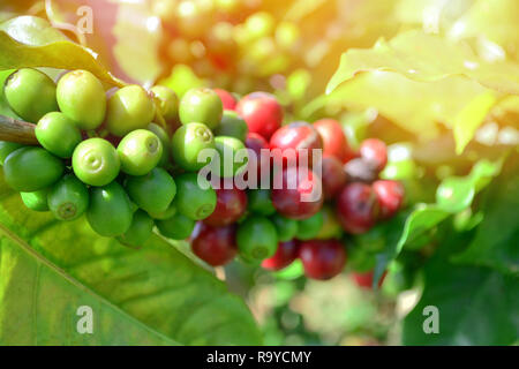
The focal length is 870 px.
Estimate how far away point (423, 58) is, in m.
0.23
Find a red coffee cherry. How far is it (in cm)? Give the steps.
Location: (296, 193)
Edge pixels: (283, 170), (311, 215)
Apparent size = sqrt((311 - 283)**2 + (215 - 170)**2) = 53 px
Physical size ~ 1.5 cm
Distance = focal length * physical size / apparent size = 870 * 1.5 / 53 = 24.6 cm
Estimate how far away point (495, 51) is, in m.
0.27
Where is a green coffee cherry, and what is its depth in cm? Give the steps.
Location: (82, 99)
Edge pixels: (69, 72), (95, 128)
Apparent size = sqrt((95 - 69)**2 + (128 - 72)**2) = 62 px
Physical size ~ 1.4 cm
Distance = focal length * physical size / apparent size = 870 * 1.4 / 62 = 19.6 cm
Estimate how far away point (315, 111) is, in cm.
31.6
